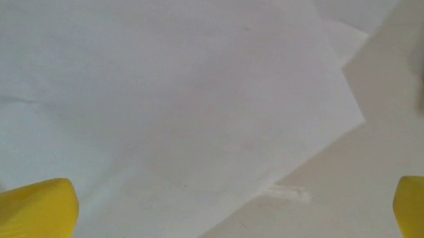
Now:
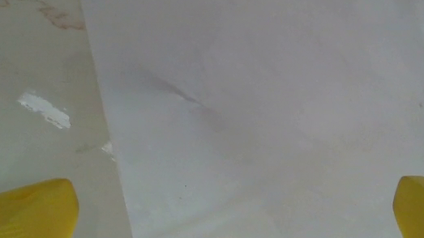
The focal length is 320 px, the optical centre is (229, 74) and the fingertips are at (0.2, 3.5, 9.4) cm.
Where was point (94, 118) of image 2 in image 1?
out of view
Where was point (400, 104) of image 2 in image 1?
[226, 36]
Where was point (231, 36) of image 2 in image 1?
[39, 40]
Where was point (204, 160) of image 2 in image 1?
[67, 146]
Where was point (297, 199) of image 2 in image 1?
[171, 148]
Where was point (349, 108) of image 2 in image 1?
[179, 56]
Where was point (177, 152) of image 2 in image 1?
[40, 147]
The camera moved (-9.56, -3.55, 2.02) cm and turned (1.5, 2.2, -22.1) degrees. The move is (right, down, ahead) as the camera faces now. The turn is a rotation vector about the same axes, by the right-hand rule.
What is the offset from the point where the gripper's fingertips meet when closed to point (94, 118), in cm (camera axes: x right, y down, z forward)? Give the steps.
Same point in image 1: out of view, so can't triangulate
Depth ≈ 14.0 cm
Right of the camera = (x - centre x) · depth / focal length = (94 - 229) · 14.0 / 320 = -5.9 cm
Down from the camera = (y - centre y) · depth / focal length = (118 - 74) · 14.0 / 320 = 1.9 cm
From the fingertips = (right, down, depth) - fingertips = (-5.9, 1.9, 14.0) - (0.2, 3.5, 9.4) = (-6.1, -1.6, 4.6) cm
Would the fingertips close on that exact spot? no
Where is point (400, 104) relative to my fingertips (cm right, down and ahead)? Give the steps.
Same point in image 1: (226, 36)
Lens distortion: small
Without the rotation = (226, 36) rotated by (-1.5, -2.2, 22.1) degrees = (227, 44)
Parallax in x = 227 - 400 = -173 px
Pixels from centre = 227 - 229 = -2 px
Depth = (focal length · move right - pixels from centre · move ahead) / parallax = (320 · (-9.56) - (-2) · 2.02) / (-173) = (-3059.2 - (-4.04)) / (-173) = -3055.16 / (-173) = 17.7 cm
Right of the camera = (x - centre x) · depth / focal length = (400 - 229) · 17.7 / 320 = 9.5 cm
Down from the camera = (y - centre y) · depth / focal length = (104 - 74) · 17.7 / 320 = 1.7 cm
From the fingertips = (right, down, depth) - fingertips = (9.5, 1.7, 17.7) - (0.2, 3.5, 9.4) = (9.3, -1.8, 8.3) cm
Would the fingertips close on that exact spot? no
